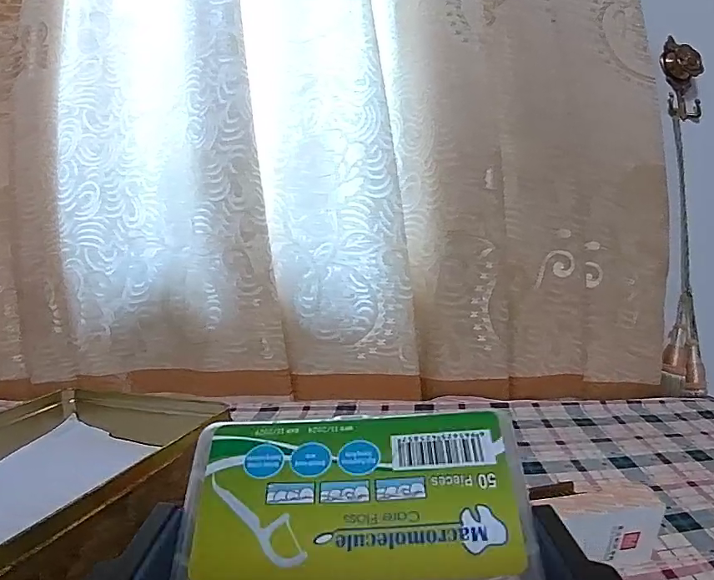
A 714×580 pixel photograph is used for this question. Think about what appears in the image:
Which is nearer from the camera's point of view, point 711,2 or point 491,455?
point 491,455

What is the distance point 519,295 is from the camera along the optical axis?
553 millimetres

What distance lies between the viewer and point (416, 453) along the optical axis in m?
0.110

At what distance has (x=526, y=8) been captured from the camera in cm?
50.8

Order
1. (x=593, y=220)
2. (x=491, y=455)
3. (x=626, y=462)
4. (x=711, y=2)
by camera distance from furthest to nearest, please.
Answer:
(x=711, y=2), (x=593, y=220), (x=626, y=462), (x=491, y=455)

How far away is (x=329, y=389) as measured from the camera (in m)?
0.577

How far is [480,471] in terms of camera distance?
0.341ft

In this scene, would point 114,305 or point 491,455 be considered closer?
point 491,455

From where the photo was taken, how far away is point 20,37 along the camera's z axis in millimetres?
531

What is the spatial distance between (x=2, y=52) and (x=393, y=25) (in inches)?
20.82

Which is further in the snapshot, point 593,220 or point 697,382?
point 697,382

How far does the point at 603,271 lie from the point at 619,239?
0.042 m

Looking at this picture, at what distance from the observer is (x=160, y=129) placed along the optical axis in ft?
1.867

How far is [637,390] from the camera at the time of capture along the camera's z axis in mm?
556

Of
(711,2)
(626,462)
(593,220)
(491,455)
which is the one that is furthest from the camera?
(711,2)

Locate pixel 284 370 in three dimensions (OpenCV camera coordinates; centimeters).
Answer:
(-8.4, 9.1, 58.2)

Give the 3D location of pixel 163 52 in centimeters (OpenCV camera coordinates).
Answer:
(-22.7, -29.6, 54.3)

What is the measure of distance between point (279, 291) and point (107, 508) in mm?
361

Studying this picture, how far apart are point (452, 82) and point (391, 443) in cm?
50.8

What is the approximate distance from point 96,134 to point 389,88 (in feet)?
1.149

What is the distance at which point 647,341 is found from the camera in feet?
1.810

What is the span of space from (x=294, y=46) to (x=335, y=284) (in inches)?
10.87

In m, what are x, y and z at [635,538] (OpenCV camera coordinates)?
(0.150, 0.126, 0.220)
